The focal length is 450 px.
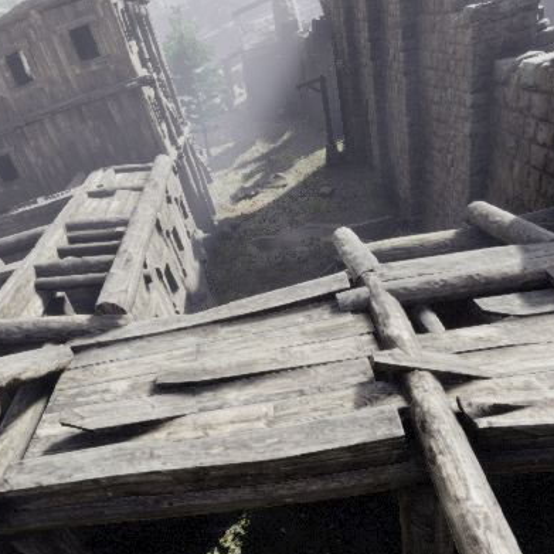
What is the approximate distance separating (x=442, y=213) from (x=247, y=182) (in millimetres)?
14583

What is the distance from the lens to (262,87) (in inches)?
1575

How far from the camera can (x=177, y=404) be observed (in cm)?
514

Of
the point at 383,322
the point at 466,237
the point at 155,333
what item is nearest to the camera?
the point at 383,322

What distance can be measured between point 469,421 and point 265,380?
6.85 feet

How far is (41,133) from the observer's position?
1531cm

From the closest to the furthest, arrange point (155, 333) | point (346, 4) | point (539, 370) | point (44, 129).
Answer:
point (539, 370) < point (155, 333) < point (44, 129) < point (346, 4)

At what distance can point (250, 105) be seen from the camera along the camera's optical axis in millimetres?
40352

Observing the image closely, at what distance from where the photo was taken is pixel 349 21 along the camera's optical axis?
77.4 feet

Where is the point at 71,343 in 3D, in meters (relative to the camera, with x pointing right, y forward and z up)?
(-3.18, 6.54, -1.03)

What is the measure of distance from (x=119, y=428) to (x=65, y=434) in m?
0.82

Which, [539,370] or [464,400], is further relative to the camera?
[539,370]

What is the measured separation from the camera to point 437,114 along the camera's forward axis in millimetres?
15165

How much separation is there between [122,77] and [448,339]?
45.7ft

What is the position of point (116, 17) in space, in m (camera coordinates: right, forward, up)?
(-5.09, 14.30, 8.07)

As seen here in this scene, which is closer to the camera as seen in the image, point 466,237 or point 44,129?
point 466,237

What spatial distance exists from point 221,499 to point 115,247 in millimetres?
6798

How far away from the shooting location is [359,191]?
76.8 feet

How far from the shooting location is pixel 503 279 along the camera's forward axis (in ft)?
19.5

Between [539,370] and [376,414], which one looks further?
[539,370]

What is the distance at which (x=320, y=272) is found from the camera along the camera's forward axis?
58.3 feet

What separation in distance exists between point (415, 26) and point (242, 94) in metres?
37.8

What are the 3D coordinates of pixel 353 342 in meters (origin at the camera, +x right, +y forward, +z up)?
(0.87, 5.56, -0.80)
